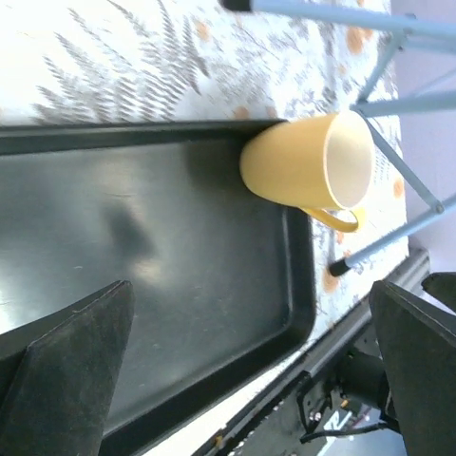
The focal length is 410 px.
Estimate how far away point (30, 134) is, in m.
0.232
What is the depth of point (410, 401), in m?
0.113
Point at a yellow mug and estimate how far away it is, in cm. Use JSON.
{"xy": [307, 161], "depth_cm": 32.0}
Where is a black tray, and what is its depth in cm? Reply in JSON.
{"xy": [19, 216], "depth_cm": 25.1}
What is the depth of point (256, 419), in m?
0.445
